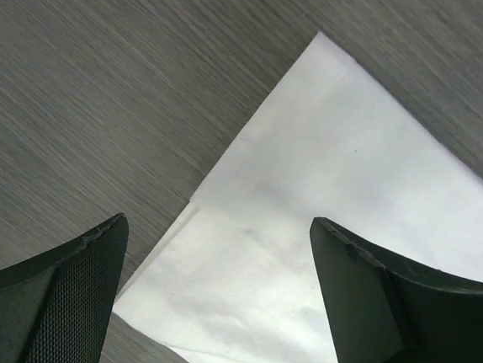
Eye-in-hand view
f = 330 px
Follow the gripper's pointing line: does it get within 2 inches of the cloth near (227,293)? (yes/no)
No
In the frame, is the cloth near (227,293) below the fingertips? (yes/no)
Yes
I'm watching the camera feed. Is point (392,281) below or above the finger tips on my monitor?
Below
